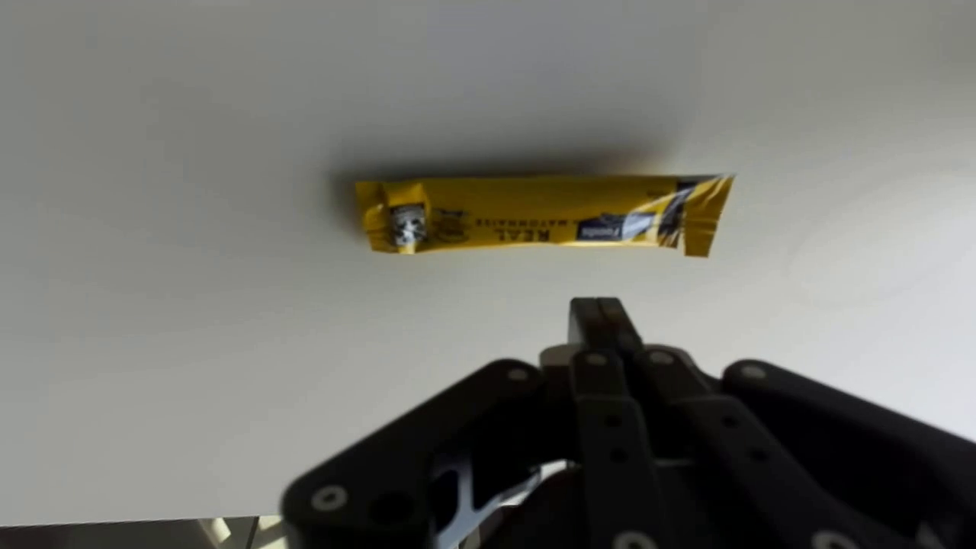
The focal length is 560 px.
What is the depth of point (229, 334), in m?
0.210
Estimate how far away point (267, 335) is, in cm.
21.2
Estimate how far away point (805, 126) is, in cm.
16.5
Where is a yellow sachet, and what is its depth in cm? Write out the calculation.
Location: (570, 210)
Edges: (361, 217), (719, 215)
Span in the image = sqrt((719 - 361)**2 + (217 - 215)**2) = 358 px
Physical span ~ 10.7 cm
Depth = focal length * physical span / span in the image = 560 * 10.7 / 358 = 16.7 cm
